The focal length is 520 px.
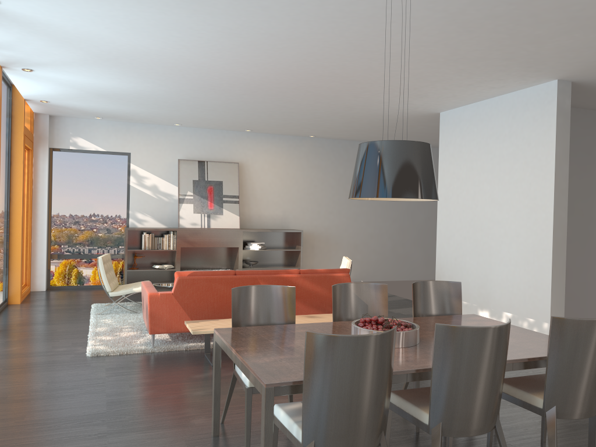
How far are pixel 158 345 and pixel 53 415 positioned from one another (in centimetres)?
190

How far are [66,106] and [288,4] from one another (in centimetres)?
572

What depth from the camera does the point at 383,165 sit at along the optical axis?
10.0 feet

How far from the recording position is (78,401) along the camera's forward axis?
13.1 ft

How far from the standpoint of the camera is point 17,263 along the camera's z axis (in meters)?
7.90

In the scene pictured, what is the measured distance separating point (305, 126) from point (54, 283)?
5.46 meters

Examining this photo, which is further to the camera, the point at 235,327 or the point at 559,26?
the point at 559,26

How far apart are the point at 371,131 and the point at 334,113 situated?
6.32 ft

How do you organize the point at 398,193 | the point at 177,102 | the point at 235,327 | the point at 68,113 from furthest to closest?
the point at 68,113
the point at 177,102
the point at 235,327
the point at 398,193

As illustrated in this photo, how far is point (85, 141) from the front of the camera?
31.3 feet

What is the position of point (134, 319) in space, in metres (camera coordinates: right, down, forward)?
(-2.16, 1.33, 6.83)

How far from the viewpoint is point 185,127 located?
1018 cm

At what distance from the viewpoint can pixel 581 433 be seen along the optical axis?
3.63 meters

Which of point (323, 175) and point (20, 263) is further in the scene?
point (323, 175)

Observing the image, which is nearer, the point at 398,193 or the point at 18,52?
the point at 398,193

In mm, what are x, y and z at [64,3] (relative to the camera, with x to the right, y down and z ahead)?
(-1880, -1740, 4162)

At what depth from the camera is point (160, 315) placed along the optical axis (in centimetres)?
542

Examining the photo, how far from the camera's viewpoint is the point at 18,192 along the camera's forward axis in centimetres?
789

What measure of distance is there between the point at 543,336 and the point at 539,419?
2.70ft

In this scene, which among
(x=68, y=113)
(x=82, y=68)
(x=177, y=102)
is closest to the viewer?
(x=82, y=68)

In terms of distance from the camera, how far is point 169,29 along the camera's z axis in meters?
4.70

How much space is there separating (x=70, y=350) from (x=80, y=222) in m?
4.68

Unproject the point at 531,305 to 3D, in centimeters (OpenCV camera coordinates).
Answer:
(287, 106, 634)
